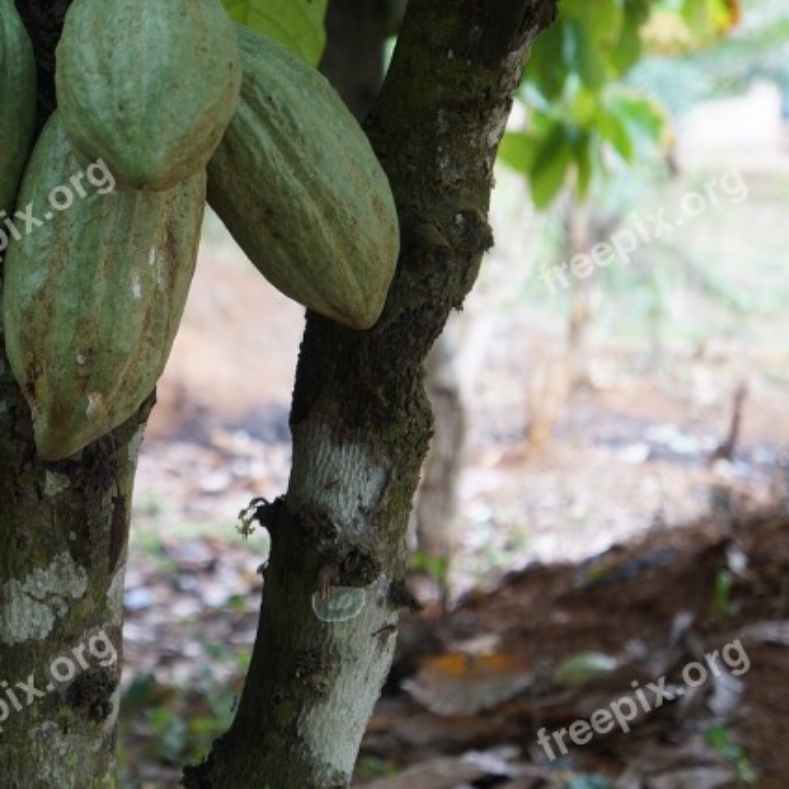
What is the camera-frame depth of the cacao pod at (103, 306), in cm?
148.8
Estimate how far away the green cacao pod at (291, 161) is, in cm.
151.8
